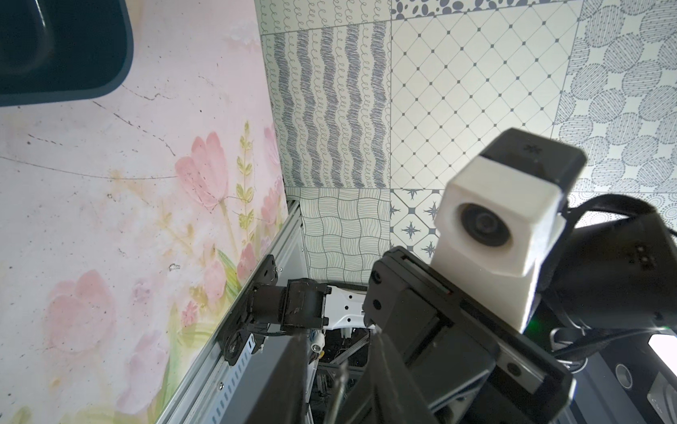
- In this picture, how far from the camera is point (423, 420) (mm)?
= 63
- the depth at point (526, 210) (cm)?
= 8.5
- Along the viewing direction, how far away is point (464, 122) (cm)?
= 60.1
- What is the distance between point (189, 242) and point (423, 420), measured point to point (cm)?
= 37.3
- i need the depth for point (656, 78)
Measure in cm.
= 49.6
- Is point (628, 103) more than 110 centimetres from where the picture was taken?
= No
